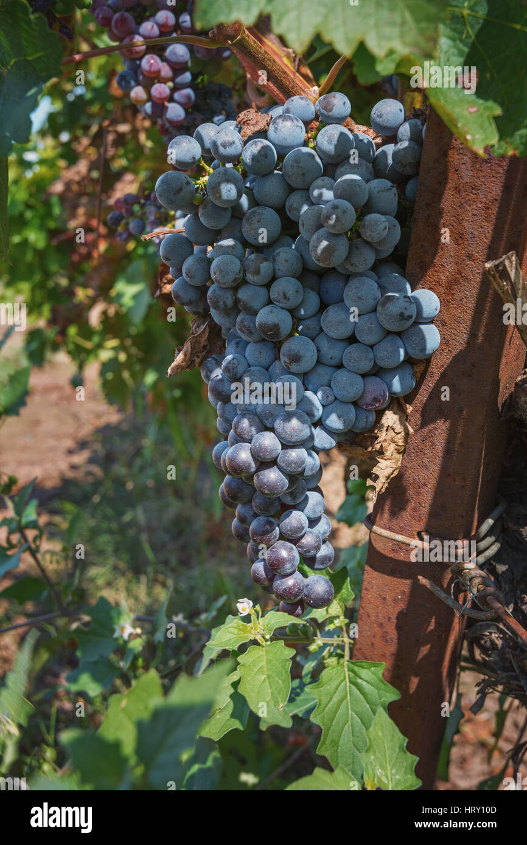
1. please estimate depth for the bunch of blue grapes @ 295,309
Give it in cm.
about 34.5 centimetres
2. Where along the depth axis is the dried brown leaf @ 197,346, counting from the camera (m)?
about 0.375 metres
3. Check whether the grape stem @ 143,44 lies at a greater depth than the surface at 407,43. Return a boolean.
true
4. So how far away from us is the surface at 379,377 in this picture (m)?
about 0.348 metres
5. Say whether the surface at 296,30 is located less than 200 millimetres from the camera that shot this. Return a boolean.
false
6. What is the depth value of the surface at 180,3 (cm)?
about 48.7 centimetres
